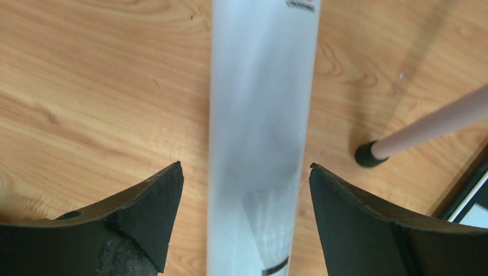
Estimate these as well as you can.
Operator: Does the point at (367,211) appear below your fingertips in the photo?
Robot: yes
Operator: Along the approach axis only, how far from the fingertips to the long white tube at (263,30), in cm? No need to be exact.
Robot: 4
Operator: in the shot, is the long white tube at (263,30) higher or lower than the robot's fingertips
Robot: higher
